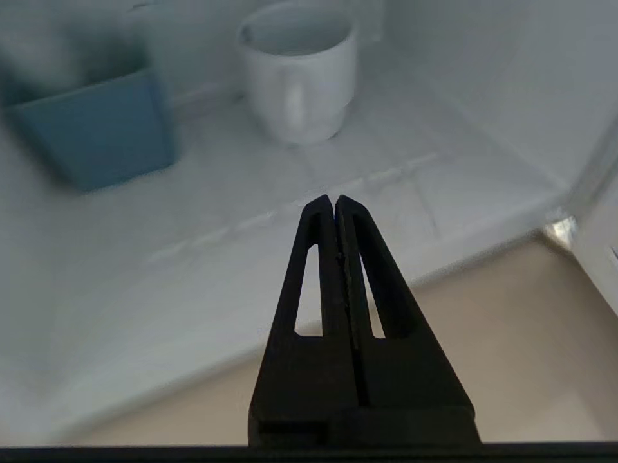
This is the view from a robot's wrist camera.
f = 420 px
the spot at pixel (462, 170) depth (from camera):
29.0 centimetres
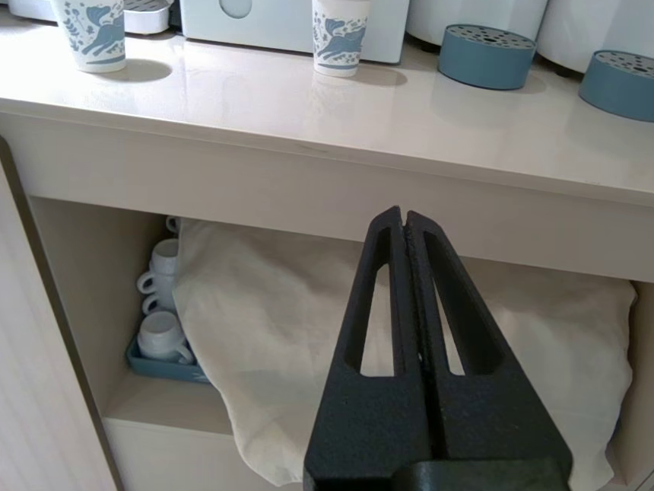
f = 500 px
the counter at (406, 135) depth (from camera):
47.5 centimetres
